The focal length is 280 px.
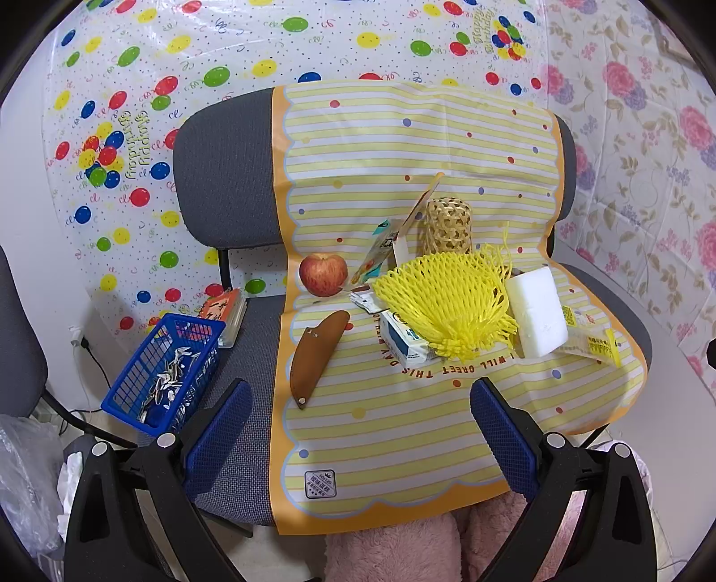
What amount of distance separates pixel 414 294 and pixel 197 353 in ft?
0.955

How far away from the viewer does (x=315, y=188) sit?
401mm

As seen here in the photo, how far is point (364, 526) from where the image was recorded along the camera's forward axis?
19.7 cm

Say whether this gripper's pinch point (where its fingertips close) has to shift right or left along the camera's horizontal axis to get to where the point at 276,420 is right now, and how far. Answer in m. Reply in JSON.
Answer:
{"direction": "left", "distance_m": 0.092}

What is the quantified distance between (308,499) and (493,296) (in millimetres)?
282

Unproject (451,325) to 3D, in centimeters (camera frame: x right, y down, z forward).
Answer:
(8.8, 2.0, 25.8)

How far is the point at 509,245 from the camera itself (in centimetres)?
53.0

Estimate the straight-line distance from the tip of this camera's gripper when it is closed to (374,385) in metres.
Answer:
0.182

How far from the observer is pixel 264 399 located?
297mm

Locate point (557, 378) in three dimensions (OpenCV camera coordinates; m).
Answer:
(0.256, 0.095, 0.282)

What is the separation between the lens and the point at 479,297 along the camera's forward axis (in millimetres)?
276

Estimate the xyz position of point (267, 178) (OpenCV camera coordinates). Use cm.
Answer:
(-14.7, -20.0, 38.7)

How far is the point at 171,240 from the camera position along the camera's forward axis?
0.501m

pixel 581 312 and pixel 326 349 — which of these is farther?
pixel 581 312

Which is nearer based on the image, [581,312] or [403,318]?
[403,318]

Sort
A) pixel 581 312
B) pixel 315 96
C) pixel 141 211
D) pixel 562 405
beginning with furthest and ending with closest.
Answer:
pixel 141 211
pixel 581 312
pixel 315 96
pixel 562 405

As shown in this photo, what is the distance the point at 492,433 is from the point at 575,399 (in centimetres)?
28.2

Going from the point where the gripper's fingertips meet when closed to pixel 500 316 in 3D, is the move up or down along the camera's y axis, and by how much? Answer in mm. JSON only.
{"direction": "up", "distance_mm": 22}

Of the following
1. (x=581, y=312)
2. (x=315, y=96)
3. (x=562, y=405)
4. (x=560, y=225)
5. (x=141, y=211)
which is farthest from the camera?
(x=560, y=225)

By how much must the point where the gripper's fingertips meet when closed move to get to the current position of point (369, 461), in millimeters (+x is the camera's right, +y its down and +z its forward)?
(9, 115, 105)

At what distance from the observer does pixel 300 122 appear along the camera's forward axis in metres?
0.358

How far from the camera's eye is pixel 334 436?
0.258 m

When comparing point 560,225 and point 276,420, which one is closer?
point 276,420

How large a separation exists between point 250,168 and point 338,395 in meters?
0.363

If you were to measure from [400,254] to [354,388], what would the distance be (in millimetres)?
225

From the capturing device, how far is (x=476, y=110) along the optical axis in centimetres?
38.3

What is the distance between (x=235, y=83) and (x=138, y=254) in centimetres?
43.1
